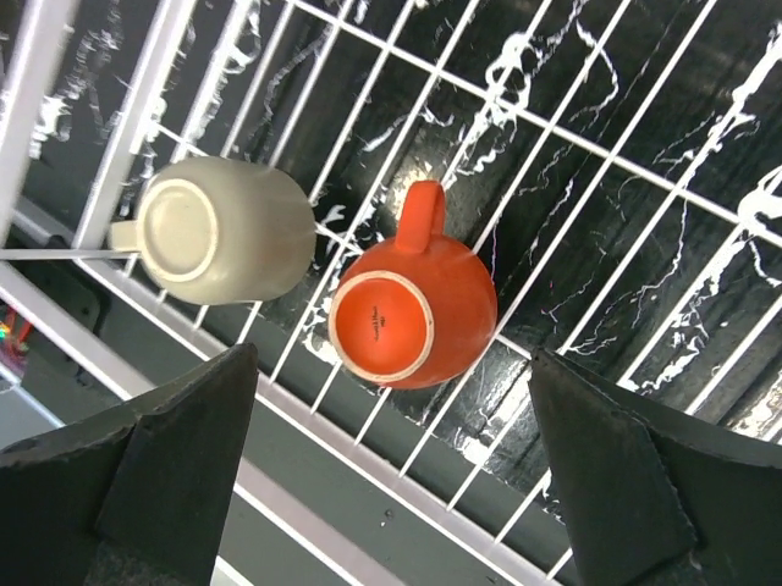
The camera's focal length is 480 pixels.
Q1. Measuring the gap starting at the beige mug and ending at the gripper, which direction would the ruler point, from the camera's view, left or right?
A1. right

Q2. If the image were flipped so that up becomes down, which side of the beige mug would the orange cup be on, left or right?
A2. right

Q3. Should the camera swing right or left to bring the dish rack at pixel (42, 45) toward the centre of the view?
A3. left

